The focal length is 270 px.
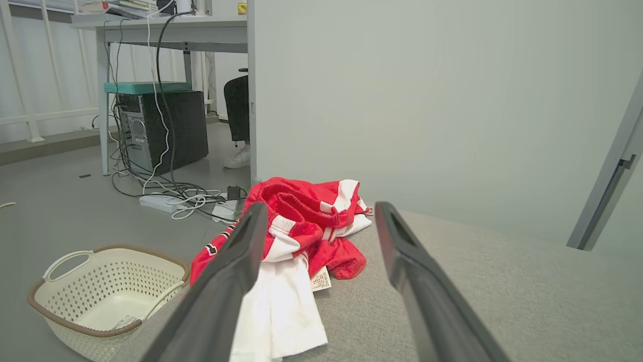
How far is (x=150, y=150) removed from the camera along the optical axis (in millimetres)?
1406

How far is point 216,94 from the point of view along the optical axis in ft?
12.018

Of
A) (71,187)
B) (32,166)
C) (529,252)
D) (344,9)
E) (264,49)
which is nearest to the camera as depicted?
(529,252)

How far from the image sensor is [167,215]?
1.161m

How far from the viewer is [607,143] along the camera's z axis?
584mm

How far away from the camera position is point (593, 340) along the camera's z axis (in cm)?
24.0

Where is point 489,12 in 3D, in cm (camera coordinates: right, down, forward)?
(38.7, -38.9, 60.7)

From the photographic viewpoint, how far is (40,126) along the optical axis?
1665 millimetres

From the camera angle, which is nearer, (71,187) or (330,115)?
(330,115)

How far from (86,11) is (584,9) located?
1.748 metres

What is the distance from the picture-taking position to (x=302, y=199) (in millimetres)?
383

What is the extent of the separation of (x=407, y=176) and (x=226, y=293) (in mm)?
771

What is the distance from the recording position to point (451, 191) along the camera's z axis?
2.465 ft

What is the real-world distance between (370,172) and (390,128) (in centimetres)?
14.7

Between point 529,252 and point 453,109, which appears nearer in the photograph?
point 529,252

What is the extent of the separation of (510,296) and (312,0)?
812 millimetres

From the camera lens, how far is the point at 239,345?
22.1cm

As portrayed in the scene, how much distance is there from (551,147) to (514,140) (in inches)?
3.34

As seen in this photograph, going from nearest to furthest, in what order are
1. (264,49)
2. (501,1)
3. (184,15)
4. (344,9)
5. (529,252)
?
(529,252)
(501,1)
(344,9)
(264,49)
(184,15)

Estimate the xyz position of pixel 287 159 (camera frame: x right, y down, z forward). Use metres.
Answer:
(-0.116, -0.074, 0.931)

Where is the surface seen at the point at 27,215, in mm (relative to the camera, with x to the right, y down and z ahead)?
(-1212, 142, 1065)

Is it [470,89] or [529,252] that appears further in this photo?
[470,89]

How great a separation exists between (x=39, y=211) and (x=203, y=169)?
79.6 centimetres
